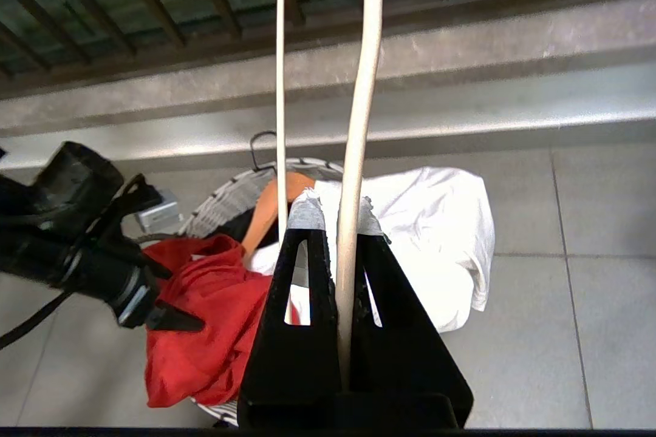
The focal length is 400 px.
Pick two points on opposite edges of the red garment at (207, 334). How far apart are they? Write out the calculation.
Actual span ≈ 20.6 cm
Endpoints: (207, 240), (207, 404)
Span in the image = 404 - 240 = 164 px
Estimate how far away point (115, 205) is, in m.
0.341
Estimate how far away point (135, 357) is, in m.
0.953
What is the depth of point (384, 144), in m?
0.928
